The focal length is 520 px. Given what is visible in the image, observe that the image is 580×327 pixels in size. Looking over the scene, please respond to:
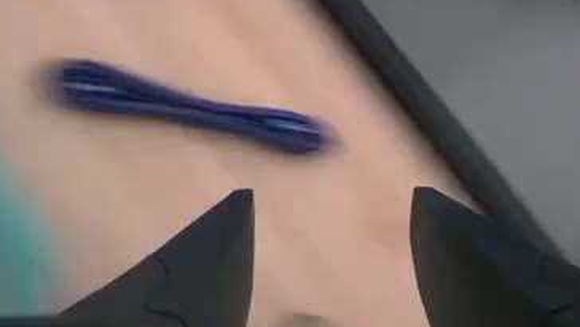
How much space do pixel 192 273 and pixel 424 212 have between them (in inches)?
1.92

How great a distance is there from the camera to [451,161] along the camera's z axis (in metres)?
0.368

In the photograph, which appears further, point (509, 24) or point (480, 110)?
point (509, 24)

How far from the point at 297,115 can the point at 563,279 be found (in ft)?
0.836

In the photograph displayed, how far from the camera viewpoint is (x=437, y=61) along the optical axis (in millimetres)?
1766

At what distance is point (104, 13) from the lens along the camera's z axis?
300 millimetres

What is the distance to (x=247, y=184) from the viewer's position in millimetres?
301

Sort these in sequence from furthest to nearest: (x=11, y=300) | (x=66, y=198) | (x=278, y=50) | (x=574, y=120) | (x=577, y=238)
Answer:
(x=574, y=120) → (x=577, y=238) → (x=278, y=50) → (x=66, y=198) → (x=11, y=300)

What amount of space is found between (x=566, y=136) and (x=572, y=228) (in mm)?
378

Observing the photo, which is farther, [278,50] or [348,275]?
[278,50]

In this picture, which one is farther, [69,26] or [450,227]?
[69,26]

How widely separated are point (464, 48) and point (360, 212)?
170.3 centimetres

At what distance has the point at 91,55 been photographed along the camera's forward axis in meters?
0.287

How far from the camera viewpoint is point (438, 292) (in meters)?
0.093

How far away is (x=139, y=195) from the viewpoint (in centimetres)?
27.1

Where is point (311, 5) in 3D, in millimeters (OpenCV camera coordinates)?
(16, -116, 371)

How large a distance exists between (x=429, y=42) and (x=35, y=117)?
1691 mm

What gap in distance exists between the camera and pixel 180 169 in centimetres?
28.6

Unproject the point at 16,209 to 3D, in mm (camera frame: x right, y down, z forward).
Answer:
(-127, 21, 243)

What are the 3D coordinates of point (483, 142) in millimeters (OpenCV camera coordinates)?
(645, -71, 1721)

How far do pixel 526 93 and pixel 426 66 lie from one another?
0.481 meters

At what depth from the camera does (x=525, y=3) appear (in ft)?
7.052

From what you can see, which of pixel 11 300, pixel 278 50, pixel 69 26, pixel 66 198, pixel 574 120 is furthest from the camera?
pixel 574 120
